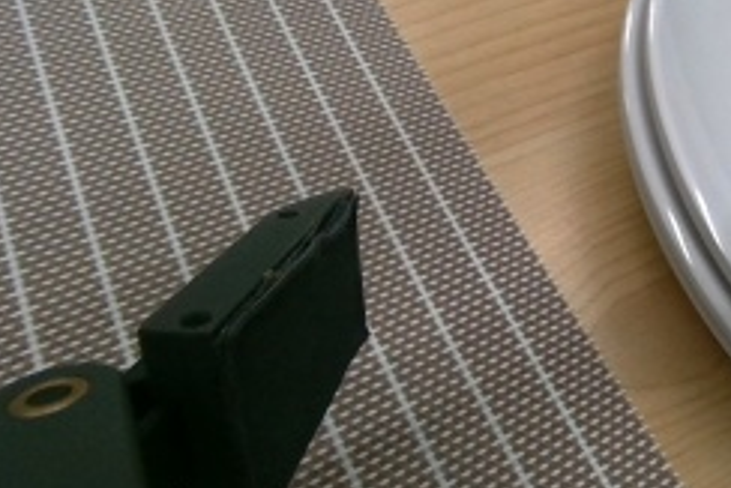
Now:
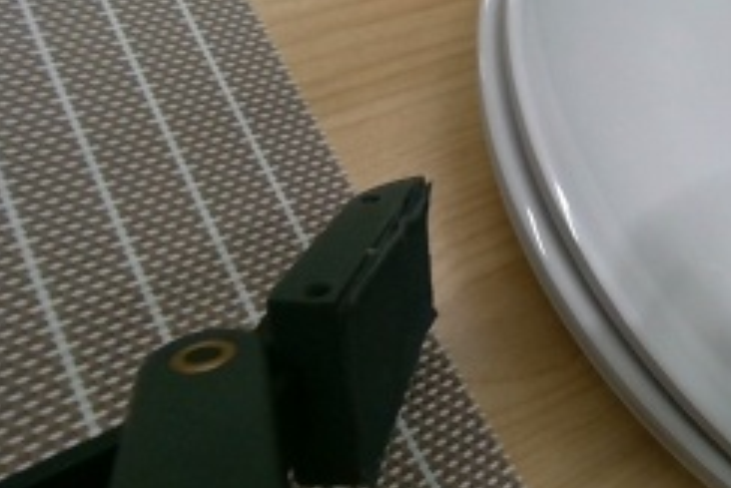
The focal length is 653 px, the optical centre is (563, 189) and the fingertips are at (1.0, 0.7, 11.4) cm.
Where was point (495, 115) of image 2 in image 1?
[645, 149]
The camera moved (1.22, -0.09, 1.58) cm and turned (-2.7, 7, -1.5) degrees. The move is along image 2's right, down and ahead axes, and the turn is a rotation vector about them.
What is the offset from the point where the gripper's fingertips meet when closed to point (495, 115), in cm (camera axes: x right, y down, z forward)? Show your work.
Same point in image 1: (645, 149)
Lens distortion: small
Without the rotation = (645, 149) rotated by (2.7, -7, 1.5) degrees = (566, 120)
Disparity in x = 566 - 495 = 71 px
Pixels from centre = 566 - 563 = 3 px
Depth = (focal length · move right - pixels from centre · move ahead) / disparity = (653 · 1.22 - 3 · 1.58) / 71 = (796.66 - 4.74) / 71 = 791.92 / 71 = 11.2 cm
Right of the camera = (x - centre x) · depth / focal length = (495 - 563) · 11.2 / 653 = -1.2 cm
Down from the camera = (y - centre y) · depth / focal length = (115 - 189) · 11.2 / 653 = -1.3 cm
From the fingertips = (right, down, depth) - fingertips = (-1.2, -1.3, 11.2) - (1.0, 0.7, 11.4) = (-2.2, -2.0, -0.2) cm
If I closed now, would that point be between the fingertips? no
